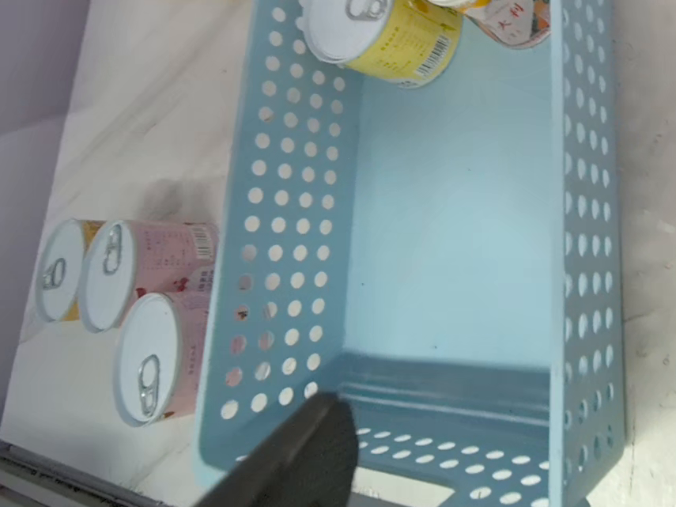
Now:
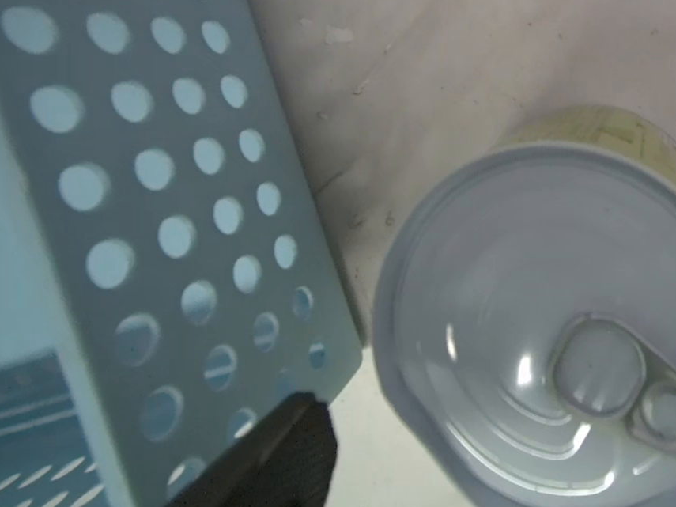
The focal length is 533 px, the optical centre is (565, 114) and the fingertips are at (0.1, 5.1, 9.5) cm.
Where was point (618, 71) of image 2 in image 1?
out of view
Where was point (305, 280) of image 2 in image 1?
[612, 379]
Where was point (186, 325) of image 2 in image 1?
[575, 381]
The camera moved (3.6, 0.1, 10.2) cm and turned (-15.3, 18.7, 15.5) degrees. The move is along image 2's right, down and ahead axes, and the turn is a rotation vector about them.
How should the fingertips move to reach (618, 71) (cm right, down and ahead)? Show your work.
Match in image 1: out of view, so can't triangulate
Depth by eye ≈ 15.6 cm
Right of the camera = (x − centre x) × depth ÷ focal length = (618 − 565) × 15.6 ÷ 533 = 1.6 cm
Down from the camera = (y − centre y) × depth ÷ focal length = (71 − 114) × 15.6 ÷ 533 = -1.3 cm
Offset = (right, down, depth) − fingertips = (1.6, -1.3, 15.6) − (0.1, 5.1, 9.5) = (1.5, -6.4, 6.1) cm
If I closed now, would that point be between the fingertips? no
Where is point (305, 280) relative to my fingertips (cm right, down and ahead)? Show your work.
Match in image 1: (612, 379)
Lens distortion: small
With the camera's turn undone = (612, 379) rotated by (15.3, -18.7, -15.5) degrees = (486, 223)
Disparity in x = 486 − 305 = 181 px
Pixels from centre = 486 − 565 = -79 px
Depth = (focal length × move right − pixels from centre × move ahead) ÷ disparity = (533 × 3.6 − (-79) × 10.2) ÷ 181 = (1918.8 − (-805.8)) ÷ 181 = 2724.6 ÷ 181 = 15.1 cm
Right of the camera ≈ -7.4 cm
Down from the camera ≈ 4.4 cm
Offset = (right, down, depth) − fingertips = (-7.4, 4.4, 15.1) − (0.1, 5.1, 9.5) = (-7.5, -0.7, 5.6) cm
If I closed now, would that point be between the fingertips? no
